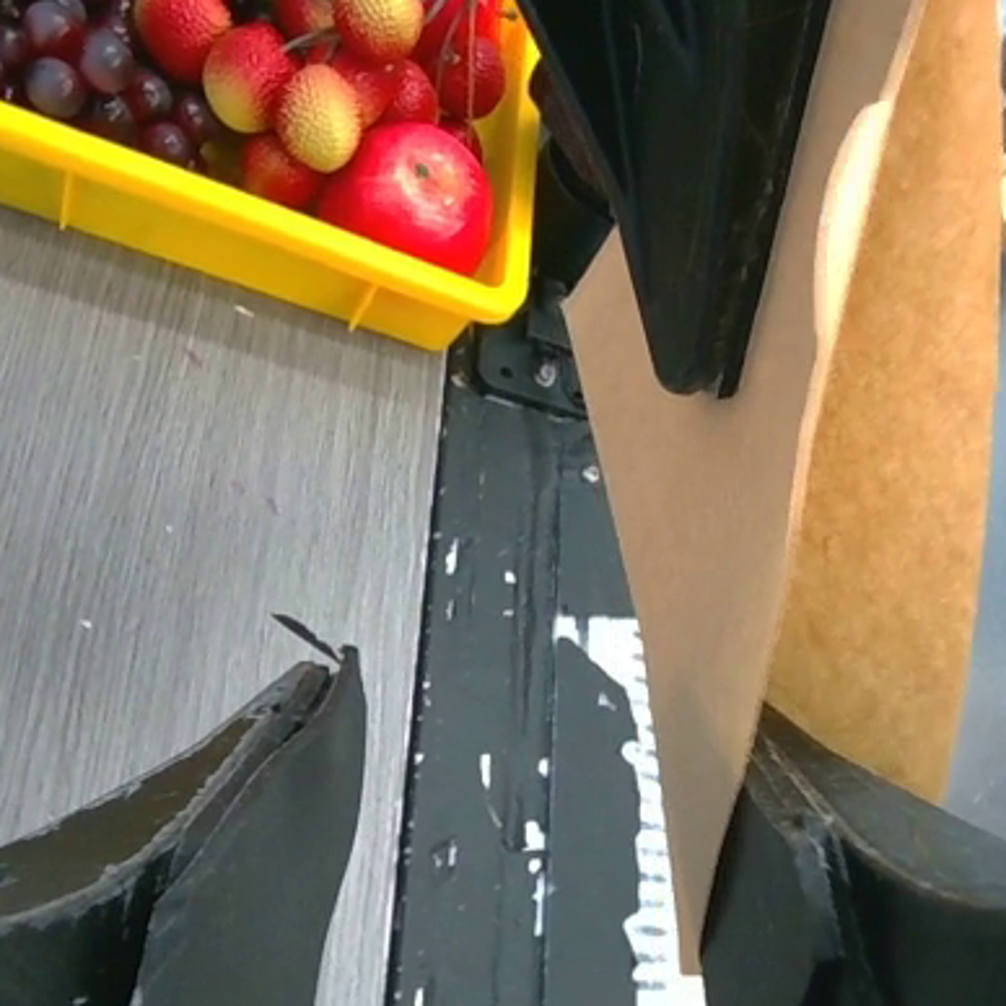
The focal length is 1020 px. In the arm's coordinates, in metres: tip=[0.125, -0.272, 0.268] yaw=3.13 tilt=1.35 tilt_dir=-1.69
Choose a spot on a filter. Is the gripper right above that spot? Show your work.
Filter: at (722, 535)
Spot straight below the gripper: (210, 896)
Error right in the picture ≈ 0.009 m
Error up in the picture ≈ 0.009 m
Picture right, in the arm's axes = (cos(yaw), sin(yaw)) = (cos(3.13), sin(3.13)) = (-1.000, 0.012)
Picture up, in the arm's axes = (-sin(yaw), cos(yaw)) = (-0.012, -1.000)
Move = error right × picture right + error up × picture up = 0.009 × (-1.000, 0.012) + 0.009 × (-0.012, -1.000) = (-0.009, -0.009) m
Goal = tip + move = (0.125, -0.272) + (-0.009, -0.009) = (0.116, -0.281) m
Distance to move = √((-0.009)² + (-0.009)²) = 0.013 m
Lined up (within 0.02 m)? 0.013 < 0.02, so yes
